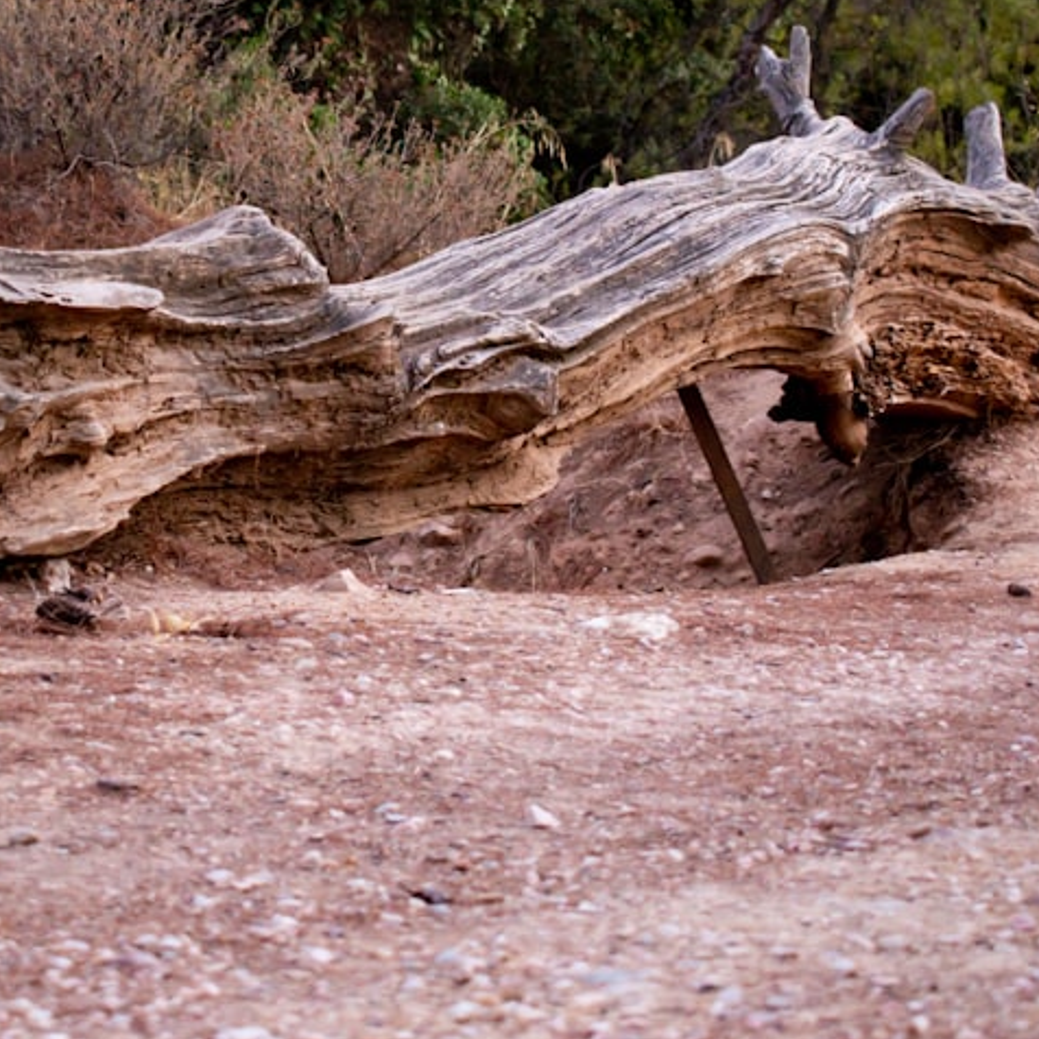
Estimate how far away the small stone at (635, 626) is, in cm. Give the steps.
Endpoints: (580, 625), (678, 629)
Real size ~ 25.1 cm
Size in the image = sqrt((678 - 580)**2 + (629 - 625)**2) = 98 px
Focal length ~ 2010 px
Depth = focal length * real size / size in the image = 2010 * 25.1 / 98 = 514.8 cm
